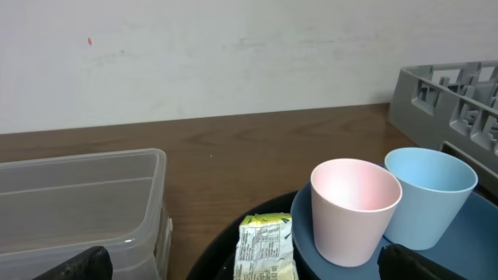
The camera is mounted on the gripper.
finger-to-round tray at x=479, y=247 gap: 28.5 centimetres
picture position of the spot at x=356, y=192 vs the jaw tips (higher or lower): higher
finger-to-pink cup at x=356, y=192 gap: 21.9 centimetres
